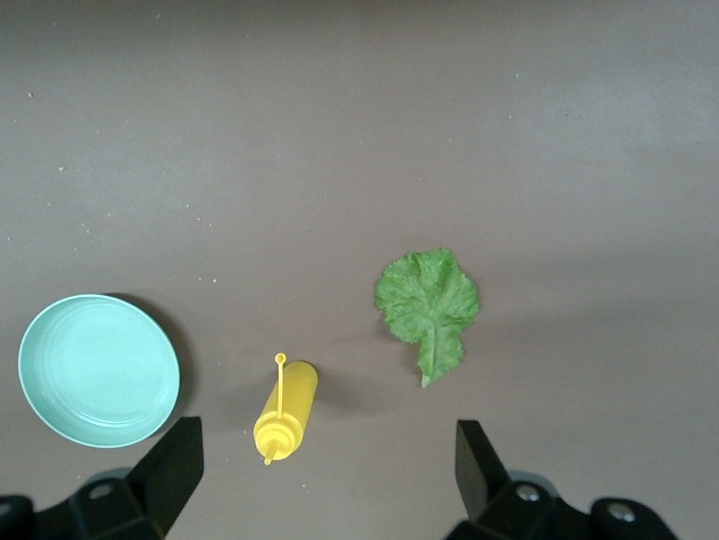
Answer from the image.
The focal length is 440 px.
If the lettuce leaf tows the yellow squeeze bottle at <281, 424> behind it, which way is the pair heading in the image, left or right?
A. left
B. right
Answer: B. right
If I want to set a napkin beside the lettuce leaf on the side facing the yellow squeeze bottle at <281, 424>, which side of the lettuce leaf is that in the image, right or left?
A. right
B. left
Answer: B. left
Which of the lettuce leaf or the yellow squeeze bottle at <281, 424> has the larger y coordinate if y increases upward in the image?
A. the yellow squeeze bottle
B. the lettuce leaf
Answer: B. the lettuce leaf
